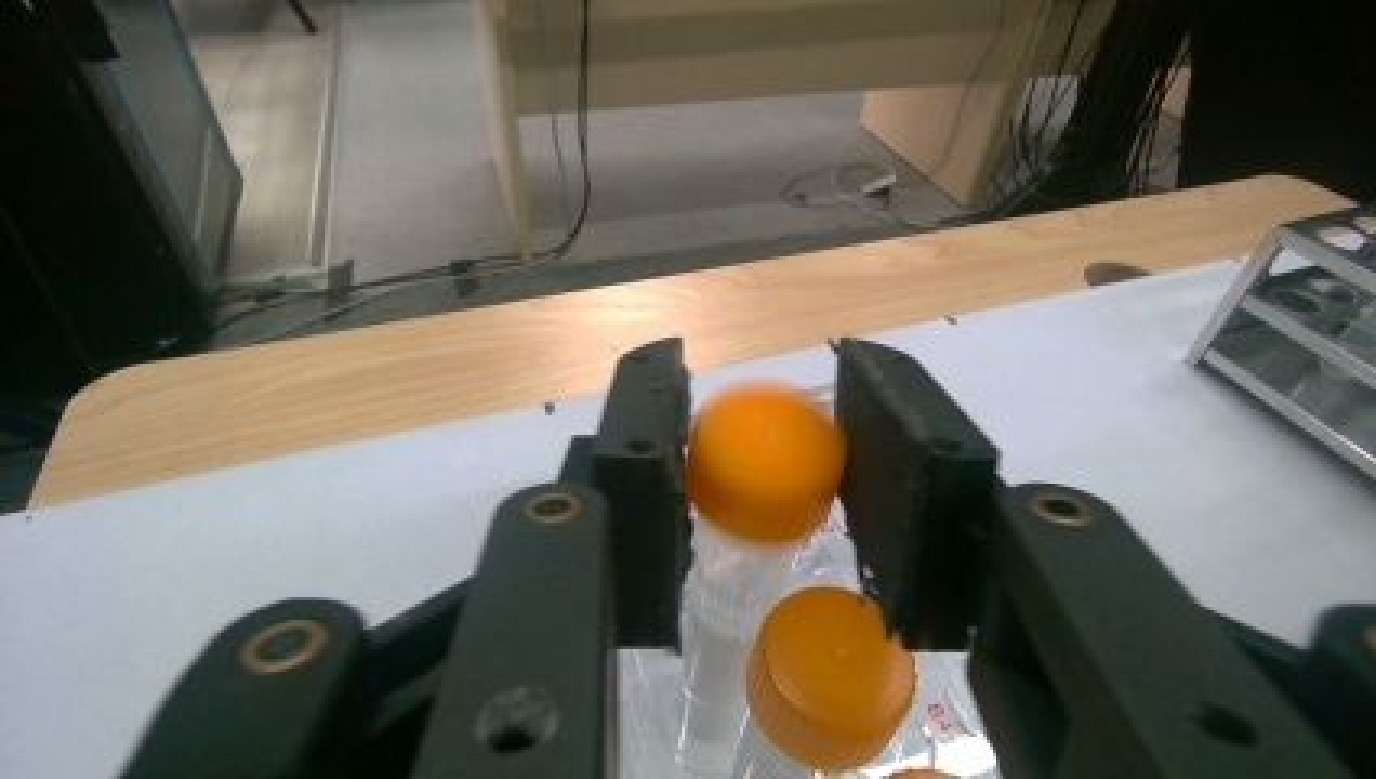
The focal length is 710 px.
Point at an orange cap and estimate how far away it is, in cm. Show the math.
Pixel: (829, 673)
Opposite edges: (758, 643), (903, 715)
Apparent size = √((903 − 758)² + (715 − 643)²) = 162 px
Real size ≈ 1.8 cm
Depth = focal length × real size / apparent size = 710 × 1.8 / 162 = 7.9 cm
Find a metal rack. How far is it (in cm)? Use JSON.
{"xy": [1286, 339], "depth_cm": 30.5}
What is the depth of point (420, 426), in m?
0.31
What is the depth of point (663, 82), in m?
1.39
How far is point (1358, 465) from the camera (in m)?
0.28
